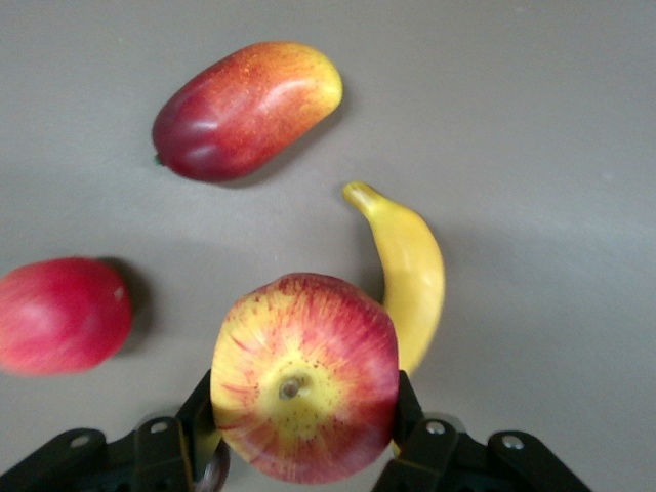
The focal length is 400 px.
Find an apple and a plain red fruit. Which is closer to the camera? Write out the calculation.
Apple: pixel (304, 377), depth ≈ 12.7 cm
Plain red fruit: pixel (62, 316), depth ≈ 22.4 cm
Depths: 12.7 < 22.4
Answer: apple
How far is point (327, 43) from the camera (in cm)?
27.2
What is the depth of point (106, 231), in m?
0.284
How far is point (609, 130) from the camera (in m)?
0.274
